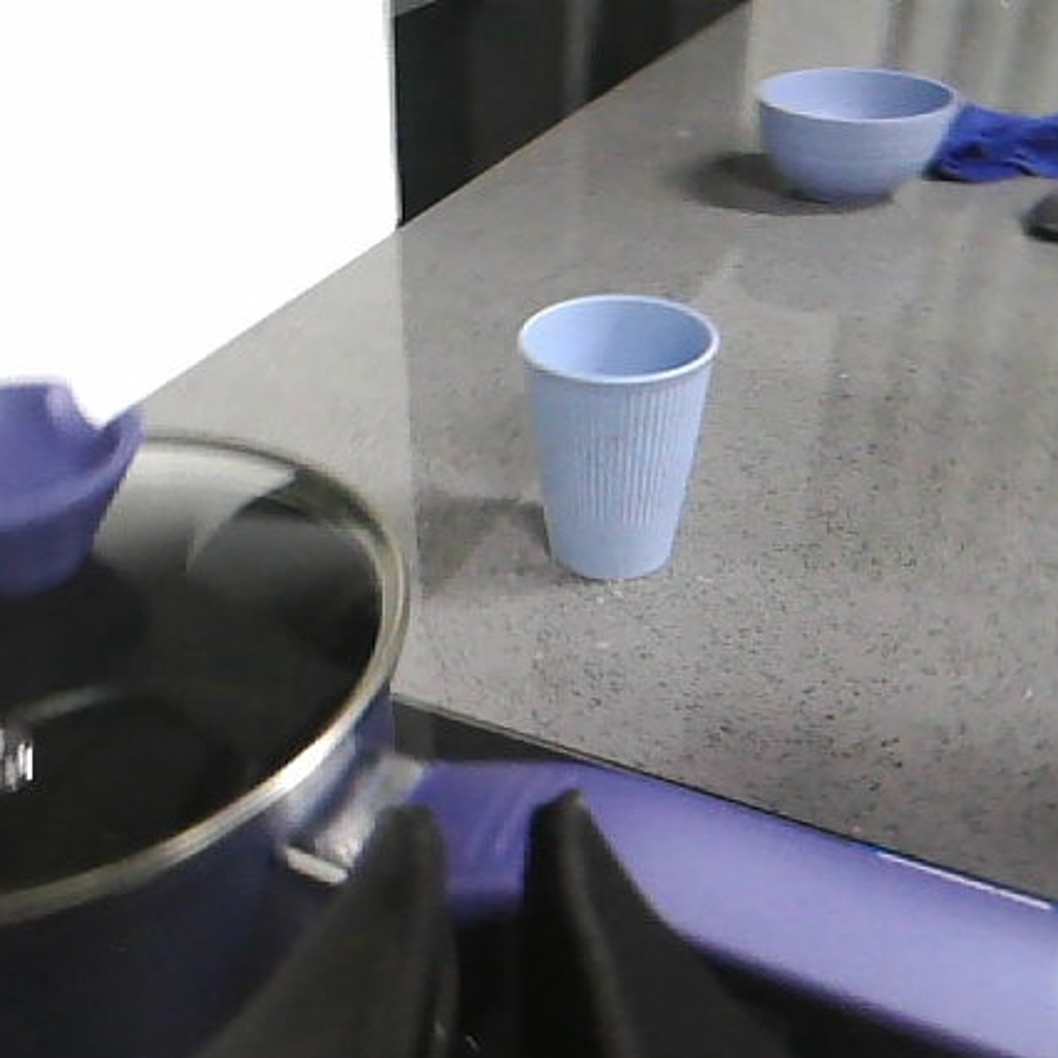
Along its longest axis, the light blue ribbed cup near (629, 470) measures 12.5 centimetres.
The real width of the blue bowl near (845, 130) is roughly 13.1 centimetres.
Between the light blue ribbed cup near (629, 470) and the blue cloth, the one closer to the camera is the light blue ribbed cup.
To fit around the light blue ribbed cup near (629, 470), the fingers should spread 6.8 centimetres.
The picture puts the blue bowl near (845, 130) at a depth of 89.0 centimetres.
